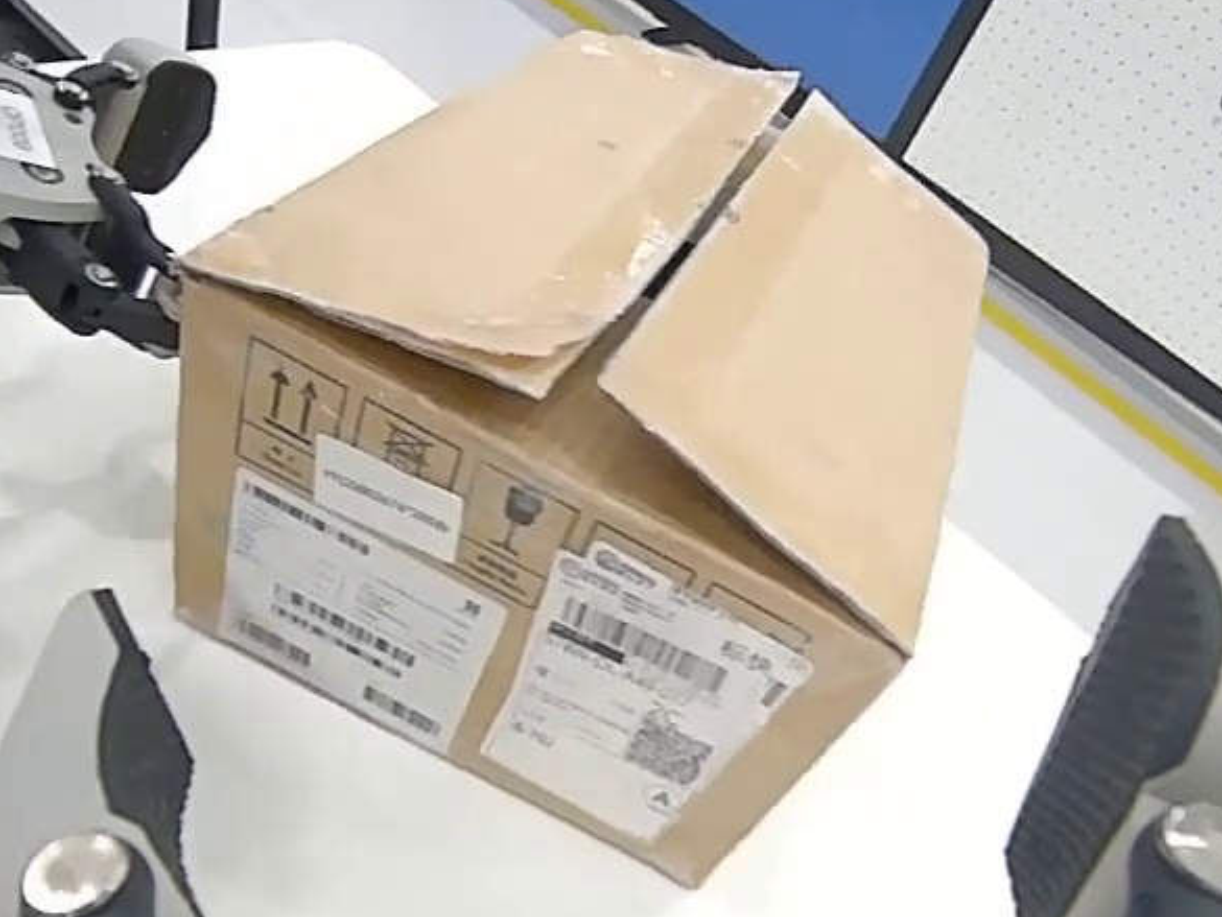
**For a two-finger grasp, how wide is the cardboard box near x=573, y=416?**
~23.1 cm

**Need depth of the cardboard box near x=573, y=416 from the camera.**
~29.8 cm

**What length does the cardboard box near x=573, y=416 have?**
~32.4 cm

